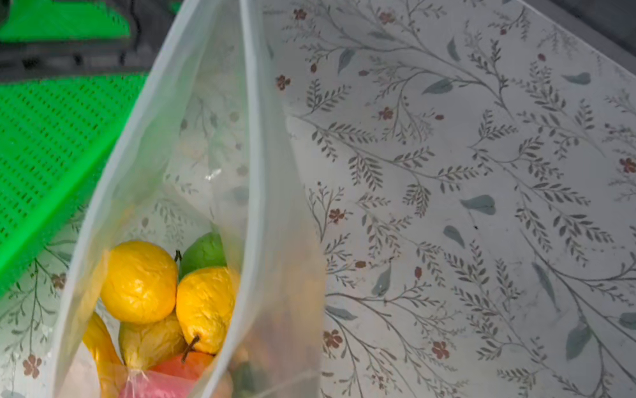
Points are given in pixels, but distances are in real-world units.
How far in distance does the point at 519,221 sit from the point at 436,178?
79 mm

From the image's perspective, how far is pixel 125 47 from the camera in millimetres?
124

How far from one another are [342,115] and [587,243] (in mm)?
241

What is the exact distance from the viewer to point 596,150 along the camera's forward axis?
49.6 centimetres

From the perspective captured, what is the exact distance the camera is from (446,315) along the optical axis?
0.409m

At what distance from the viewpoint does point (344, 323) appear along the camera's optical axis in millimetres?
387

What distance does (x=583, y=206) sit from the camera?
471mm

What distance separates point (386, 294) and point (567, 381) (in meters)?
0.155

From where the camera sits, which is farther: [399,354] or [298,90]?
[298,90]

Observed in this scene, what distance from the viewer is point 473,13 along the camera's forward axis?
0.530 m

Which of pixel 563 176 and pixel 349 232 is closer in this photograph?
pixel 349 232

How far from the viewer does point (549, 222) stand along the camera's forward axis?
18.09 inches

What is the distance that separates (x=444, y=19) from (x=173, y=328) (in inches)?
16.41

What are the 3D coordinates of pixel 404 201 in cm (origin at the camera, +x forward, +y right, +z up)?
(43.9, 7.4, -0.4)

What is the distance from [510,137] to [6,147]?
49.2 centimetres

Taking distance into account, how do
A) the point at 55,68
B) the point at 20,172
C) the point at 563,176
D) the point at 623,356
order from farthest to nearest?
the point at 563,176 → the point at 623,356 → the point at 20,172 → the point at 55,68

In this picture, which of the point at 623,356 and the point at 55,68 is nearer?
the point at 55,68

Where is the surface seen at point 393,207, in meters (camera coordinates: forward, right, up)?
(0.435, 0.063, -0.009)

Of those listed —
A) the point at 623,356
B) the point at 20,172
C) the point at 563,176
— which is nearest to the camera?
the point at 20,172

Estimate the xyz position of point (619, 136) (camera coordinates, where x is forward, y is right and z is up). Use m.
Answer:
(0.505, 0.270, 0.050)

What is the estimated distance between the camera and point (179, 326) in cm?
27.2

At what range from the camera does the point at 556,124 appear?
1.634 ft

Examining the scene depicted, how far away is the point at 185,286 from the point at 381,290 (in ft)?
0.635
